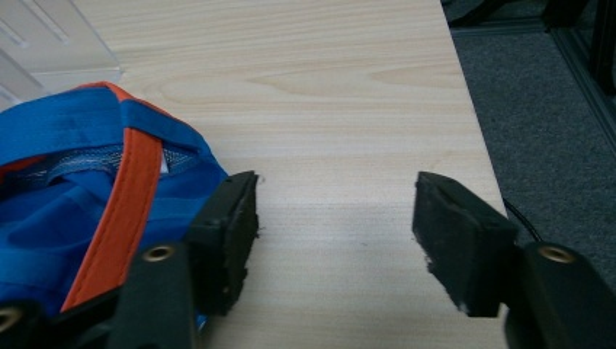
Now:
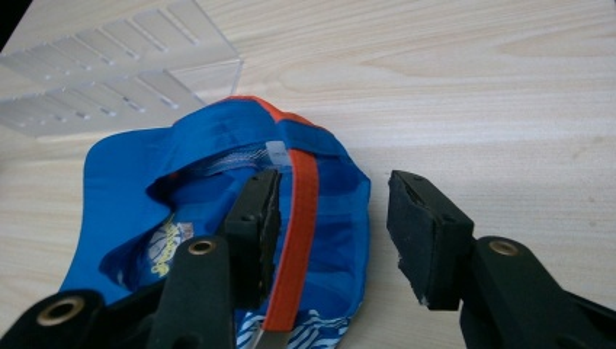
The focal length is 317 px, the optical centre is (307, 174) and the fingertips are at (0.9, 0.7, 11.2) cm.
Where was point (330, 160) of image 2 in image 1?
[187, 154]
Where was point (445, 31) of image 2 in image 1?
[326, 58]
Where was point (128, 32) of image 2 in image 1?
out of view
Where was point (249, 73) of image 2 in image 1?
[128, 82]
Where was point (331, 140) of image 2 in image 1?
[194, 134]
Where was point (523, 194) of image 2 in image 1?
[390, 201]
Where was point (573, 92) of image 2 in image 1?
[429, 114]
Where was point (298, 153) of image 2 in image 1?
[138, 134]
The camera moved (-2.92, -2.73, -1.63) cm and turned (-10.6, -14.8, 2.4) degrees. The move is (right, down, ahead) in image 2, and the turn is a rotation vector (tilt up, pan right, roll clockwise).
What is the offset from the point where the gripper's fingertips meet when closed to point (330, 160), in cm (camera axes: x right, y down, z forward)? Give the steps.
Same point in image 1: (187, 154)
Lens distortion: small
Without the rotation = (187, 154) rotated by (10.6, 14.8, -2.4) degrees = (270, 100)
Parallax in x = 270 - 330 = -60 px
Pixels from centre = 270 - 307 = -37 px
Depth = (focal length * move right - pixels from centre * move ahead) / parallax = (317 * (-2.92) - (-37) * (-1.63)) / (-60) = (-925.64 - 60.31) / (-60) = -985.95 / (-60) = 16.4 cm
Right of the camera = (x - centre x) * depth / focal length = (330 - 307) * 16.4 / 317 = 1.2 cm
Down from the camera = (y - centre y) * depth / focal length = (160 - 174) * 16.4 / 317 = -0.7 cm
Offset = (right, down, depth) - fingertips = (1.2, -0.7, 16.4) - (0.9, 0.7, 11.2) = (0.3, -1.4, 5.2) cm
Between the fingers? no
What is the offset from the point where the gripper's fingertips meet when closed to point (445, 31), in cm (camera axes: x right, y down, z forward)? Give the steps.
Same point in image 1: (326, 58)
Lens distortion: small
Without the rotation = (326, 58) rotated by (10.6, 14.8, -2.4) degrees = (411, -26)
Parallax in y = -26 - 31 = -57 px
Pixels from centre = -26 - 174 = -200 px
Depth = (focal length * move down - pixels from centre * move ahead) / parallax = (317 * (-2.73) - (-200) * (-1.63)) / (-57) = (-865.41 - 326) / (-57) = -1191.41 / (-57) = 20.9 cm
Right of the camera = (x - centre x) * depth / focal length = (445 - 307) * 20.9 / 317 = 9.1 cm
Down from the camera = (y - centre y) * depth / focal length = (31 - 174) * 20.9 / 317 = -9.4 cm
Offset = (right, down, depth) - fingertips = (9.1, -9.4, 20.9) - (0.9, 0.7, 11.2) = (8.2, -10.1, 9.7) cm
Between the fingers? no
